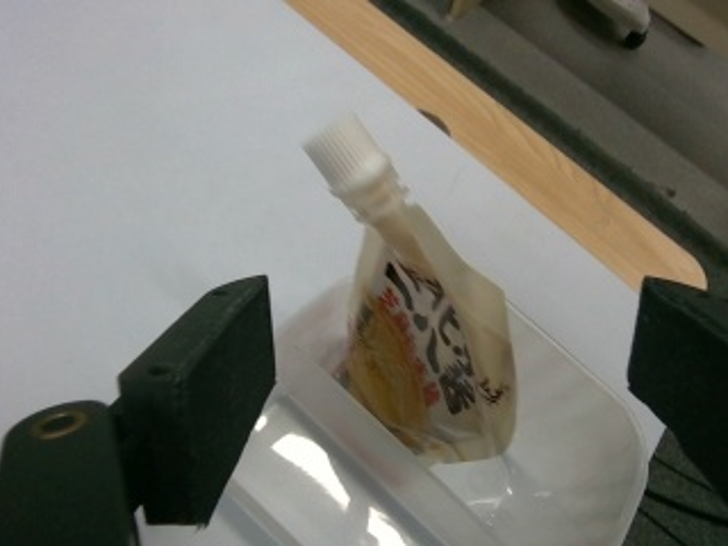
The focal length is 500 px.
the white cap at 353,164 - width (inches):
0.7
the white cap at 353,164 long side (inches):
1.0
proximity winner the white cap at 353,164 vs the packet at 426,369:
white cap
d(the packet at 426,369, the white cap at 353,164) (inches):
3.0
